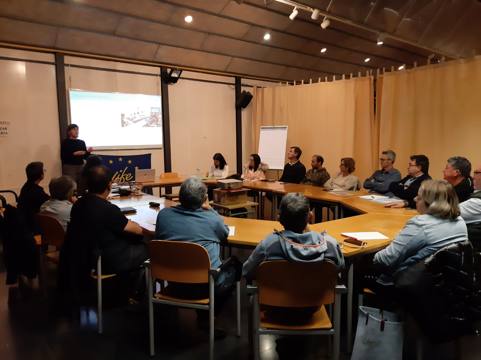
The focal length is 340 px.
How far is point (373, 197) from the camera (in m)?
3.95
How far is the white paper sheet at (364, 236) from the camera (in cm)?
241.8
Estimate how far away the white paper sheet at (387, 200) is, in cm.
370.5
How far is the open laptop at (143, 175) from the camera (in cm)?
521.1
